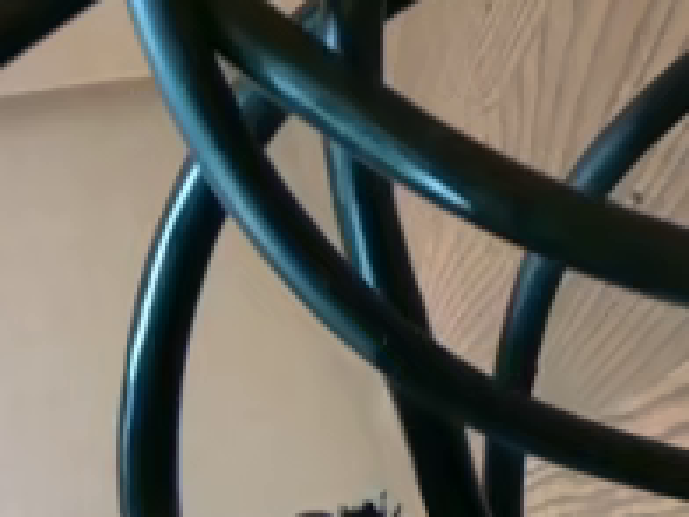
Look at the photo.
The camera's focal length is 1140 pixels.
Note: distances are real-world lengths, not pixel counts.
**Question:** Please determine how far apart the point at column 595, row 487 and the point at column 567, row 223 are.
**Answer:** roughly 37.7 centimeters

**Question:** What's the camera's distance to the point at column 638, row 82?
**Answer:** roughly 30.4 centimeters

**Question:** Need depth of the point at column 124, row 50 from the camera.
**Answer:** roughly 92.2 centimeters

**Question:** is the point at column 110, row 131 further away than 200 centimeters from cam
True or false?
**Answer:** false

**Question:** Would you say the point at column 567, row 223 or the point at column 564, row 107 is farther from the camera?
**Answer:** the point at column 564, row 107

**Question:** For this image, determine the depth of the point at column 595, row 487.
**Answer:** roughly 43.0 centimeters

